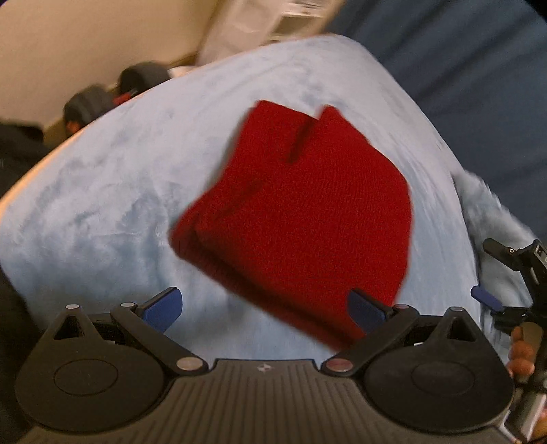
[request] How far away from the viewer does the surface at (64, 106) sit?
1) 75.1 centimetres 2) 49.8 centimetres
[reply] 2)
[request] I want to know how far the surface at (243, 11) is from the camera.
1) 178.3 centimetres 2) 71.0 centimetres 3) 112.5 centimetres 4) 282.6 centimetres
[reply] 2)
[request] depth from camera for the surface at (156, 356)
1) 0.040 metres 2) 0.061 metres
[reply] 2)
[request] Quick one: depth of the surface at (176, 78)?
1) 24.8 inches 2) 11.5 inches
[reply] 2)
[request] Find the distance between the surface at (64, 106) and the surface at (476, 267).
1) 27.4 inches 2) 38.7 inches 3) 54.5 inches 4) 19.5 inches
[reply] 3)
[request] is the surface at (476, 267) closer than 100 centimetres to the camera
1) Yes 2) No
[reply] 1)
